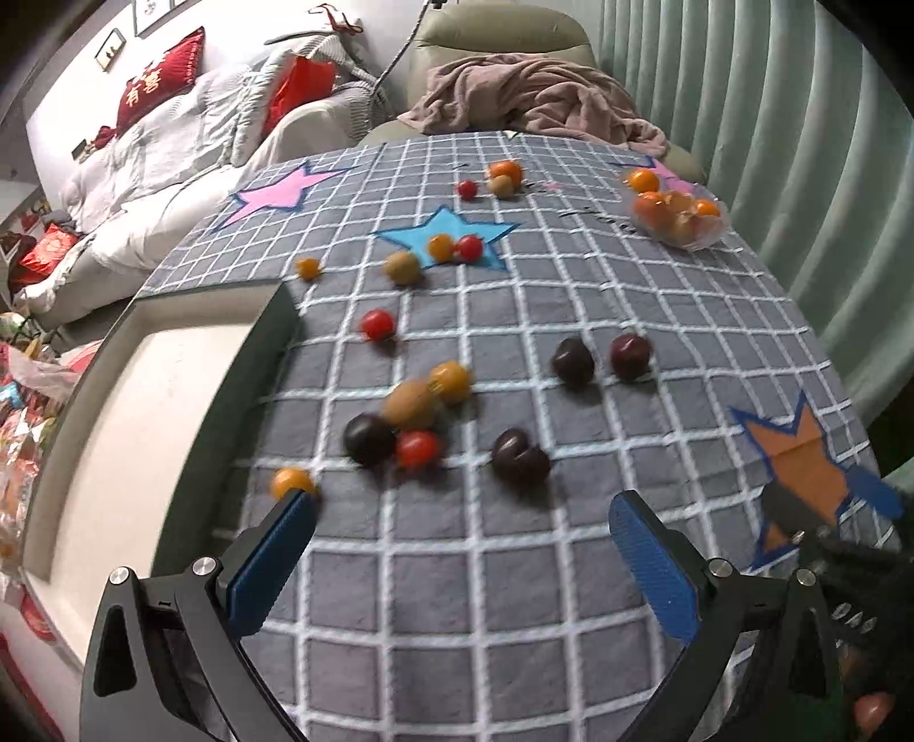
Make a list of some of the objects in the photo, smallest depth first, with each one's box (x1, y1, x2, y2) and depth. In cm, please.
orange cherry tomato: [271, 467, 317, 499]; 14.5 cm
red cherry tomato: [396, 431, 442, 470]; 15.5 cm
red cherry tomato: [360, 309, 396, 341]; 20.2 cm
clear plastic fruit container: [620, 171, 731, 251]; 24.9 cm
red cherry tomato: [455, 235, 484, 263]; 25.2 cm
orange cherry tomato: [694, 199, 721, 217]; 25.5 cm
orange cherry tomato: [632, 191, 676, 232]; 26.3 cm
orange cherry tomato: [624, 168, 660, 193]; 28.2 cm
red cherry tomato: [456, 180, 478, 200]; 32.4 cm
orange cherry tomato: [488, 160, 523, 189]; 32.8 cm

